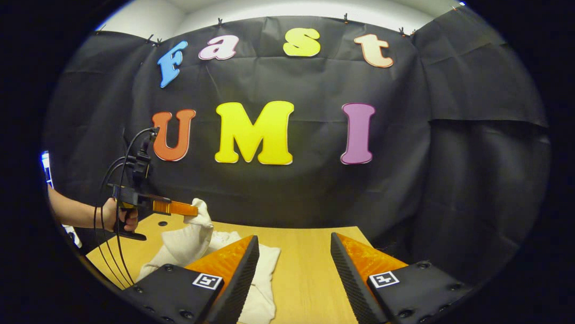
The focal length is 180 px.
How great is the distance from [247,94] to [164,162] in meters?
0.628

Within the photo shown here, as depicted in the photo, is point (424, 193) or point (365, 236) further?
point (365, 236)

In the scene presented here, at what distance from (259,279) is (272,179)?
19.28 inches

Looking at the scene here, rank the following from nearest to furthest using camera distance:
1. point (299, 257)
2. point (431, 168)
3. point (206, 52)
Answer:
1. point (299, 257)
2. point (431, 168)
3. point (206, 52)

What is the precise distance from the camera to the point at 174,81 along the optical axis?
737 mm

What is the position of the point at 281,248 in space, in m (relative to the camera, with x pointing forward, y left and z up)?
(0.610, 0.030, -0.400)

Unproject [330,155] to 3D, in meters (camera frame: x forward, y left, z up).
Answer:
(0.749, -0.192, 0.034)

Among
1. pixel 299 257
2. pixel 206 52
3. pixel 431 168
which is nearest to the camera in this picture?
pixel 299 257

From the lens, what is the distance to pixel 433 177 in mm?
613

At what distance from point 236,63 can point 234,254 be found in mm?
940

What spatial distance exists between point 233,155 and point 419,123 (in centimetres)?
99.0

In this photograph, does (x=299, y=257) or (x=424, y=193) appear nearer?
(x=299, y=257)

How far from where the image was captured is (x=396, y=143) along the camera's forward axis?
0.724m

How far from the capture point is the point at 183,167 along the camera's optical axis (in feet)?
2.584

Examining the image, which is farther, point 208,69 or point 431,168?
point 208,69

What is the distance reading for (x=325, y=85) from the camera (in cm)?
72.2

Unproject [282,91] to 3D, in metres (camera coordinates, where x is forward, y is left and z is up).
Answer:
(0.736, 0.025, 0.373)

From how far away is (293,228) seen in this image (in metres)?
0.796

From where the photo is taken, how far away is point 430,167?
643 millimetres

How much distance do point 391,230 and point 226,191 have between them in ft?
3.039

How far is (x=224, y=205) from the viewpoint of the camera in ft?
2.620

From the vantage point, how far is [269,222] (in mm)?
800

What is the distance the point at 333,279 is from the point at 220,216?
642mm
